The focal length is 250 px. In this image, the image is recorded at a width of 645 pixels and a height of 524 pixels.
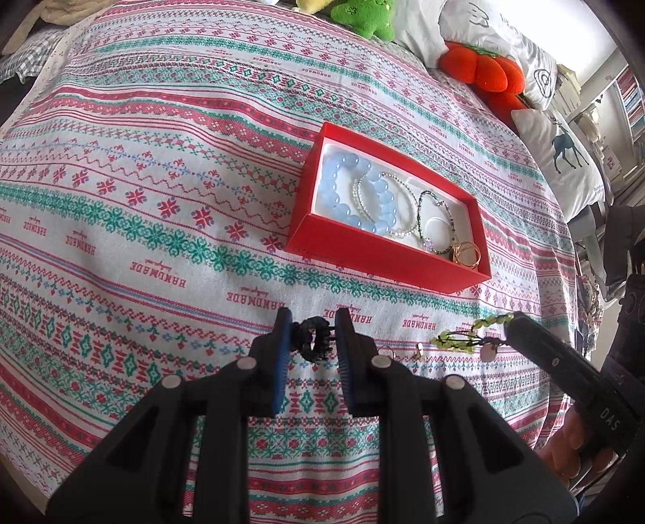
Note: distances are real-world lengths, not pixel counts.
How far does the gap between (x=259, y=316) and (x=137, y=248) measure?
0.314ft

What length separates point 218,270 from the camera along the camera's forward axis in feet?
0.53

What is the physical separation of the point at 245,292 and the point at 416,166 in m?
0.18

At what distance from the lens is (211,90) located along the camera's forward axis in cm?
19.6

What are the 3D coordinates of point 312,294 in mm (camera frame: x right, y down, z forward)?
(1, 28, 174)

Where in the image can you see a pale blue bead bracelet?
(355, 197)

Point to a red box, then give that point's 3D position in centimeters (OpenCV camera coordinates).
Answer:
(383,258), at (5.1, 0.3, 17.2)

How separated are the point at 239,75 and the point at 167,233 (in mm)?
195

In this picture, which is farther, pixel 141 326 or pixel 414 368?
pixel 414 368

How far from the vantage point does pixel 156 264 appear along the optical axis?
5.55 inches

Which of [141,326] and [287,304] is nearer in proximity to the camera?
[141,326]

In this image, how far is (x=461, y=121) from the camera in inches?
13.86

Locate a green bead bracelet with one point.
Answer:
[471, 335]

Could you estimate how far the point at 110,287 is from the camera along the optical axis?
121mm

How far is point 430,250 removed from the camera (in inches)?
7.47

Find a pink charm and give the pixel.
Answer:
(487, 353)

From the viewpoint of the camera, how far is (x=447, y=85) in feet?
1.66

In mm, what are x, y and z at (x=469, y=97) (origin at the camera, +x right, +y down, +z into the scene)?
(438, -436, 484)

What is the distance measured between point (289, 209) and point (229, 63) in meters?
0.20

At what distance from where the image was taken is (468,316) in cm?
22.0
